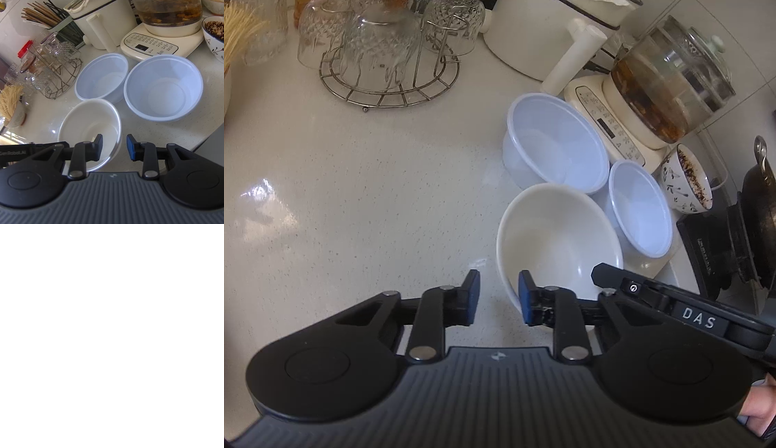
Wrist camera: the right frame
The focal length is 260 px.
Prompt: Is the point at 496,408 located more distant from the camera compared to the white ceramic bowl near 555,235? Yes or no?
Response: no

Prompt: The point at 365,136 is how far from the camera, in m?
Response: approx. 0.203m

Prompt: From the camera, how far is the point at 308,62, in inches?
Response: approx. 7.8in

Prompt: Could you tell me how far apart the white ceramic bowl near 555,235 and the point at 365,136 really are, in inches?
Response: approx. 7.8in

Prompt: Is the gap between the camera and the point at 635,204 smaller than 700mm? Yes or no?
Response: yes

